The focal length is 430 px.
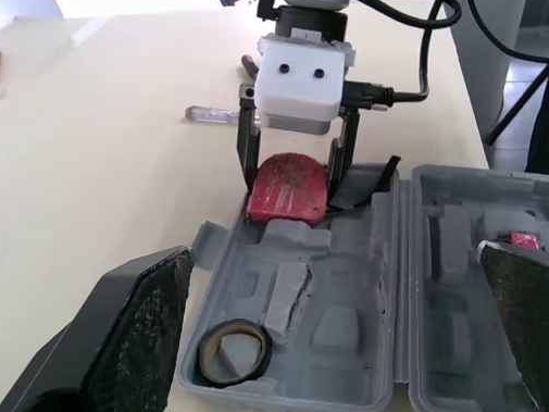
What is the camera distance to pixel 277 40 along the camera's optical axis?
253mm

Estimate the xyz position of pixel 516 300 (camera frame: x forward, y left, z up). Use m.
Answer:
(0.086, -0.050, -0.020)

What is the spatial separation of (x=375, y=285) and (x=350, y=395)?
2.82 inches

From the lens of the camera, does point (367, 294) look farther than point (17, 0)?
No

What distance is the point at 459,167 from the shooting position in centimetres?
32.9

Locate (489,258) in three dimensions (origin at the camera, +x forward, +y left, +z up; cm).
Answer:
(9.7, -5.0, -1.2)

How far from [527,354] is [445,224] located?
226 mm

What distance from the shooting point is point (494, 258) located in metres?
0.10

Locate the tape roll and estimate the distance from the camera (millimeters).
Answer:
(211, 356), 254 millimeters

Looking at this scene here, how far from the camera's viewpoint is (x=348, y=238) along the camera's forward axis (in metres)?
0.31

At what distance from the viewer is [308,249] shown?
0.30 m

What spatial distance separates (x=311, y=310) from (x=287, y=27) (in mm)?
177

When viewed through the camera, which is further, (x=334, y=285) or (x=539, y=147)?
(x=539, y=147)

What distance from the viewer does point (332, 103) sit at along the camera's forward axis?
237 millimetres

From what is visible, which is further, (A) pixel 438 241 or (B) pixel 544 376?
(A) pixel 438 241

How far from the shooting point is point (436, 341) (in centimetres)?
23.8

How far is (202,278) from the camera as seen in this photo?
31.0 centimetres

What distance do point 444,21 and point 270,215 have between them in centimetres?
17.9
